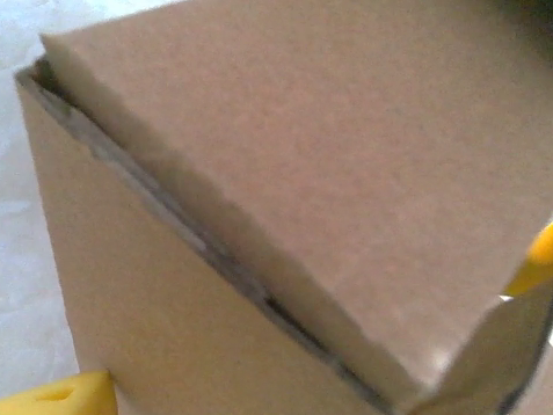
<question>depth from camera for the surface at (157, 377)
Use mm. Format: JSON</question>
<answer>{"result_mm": 67}</answer>
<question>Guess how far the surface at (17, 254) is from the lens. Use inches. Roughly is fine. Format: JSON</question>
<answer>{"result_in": 7}</answer>
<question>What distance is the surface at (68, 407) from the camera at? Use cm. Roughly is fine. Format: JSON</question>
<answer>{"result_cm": 7}</answer>
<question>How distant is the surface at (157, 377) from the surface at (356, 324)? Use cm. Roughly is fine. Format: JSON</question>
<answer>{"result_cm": 5}</answer>
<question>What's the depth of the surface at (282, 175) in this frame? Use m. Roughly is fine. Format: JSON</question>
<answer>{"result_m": 0.04}</answer>
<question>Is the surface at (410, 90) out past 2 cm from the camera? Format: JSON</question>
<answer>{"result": true}</answer>
